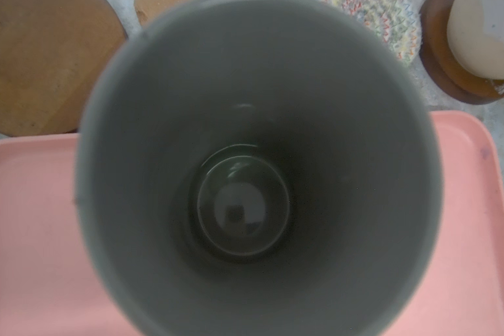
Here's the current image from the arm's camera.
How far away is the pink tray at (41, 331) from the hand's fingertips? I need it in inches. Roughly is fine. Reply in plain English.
Distance is 6 inches.
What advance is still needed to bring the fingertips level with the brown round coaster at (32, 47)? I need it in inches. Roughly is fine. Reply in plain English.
About 4 inches.
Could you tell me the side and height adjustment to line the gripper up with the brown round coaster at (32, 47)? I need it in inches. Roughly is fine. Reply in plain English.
6 inches to the left and 4 inches up to line up with the brown round coaster at (32, 47).
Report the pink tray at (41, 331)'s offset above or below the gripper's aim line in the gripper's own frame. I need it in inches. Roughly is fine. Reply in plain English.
In the gripper frame, the vertical correction needed to align with the pink tray at (41, 331) is 2 inches down.
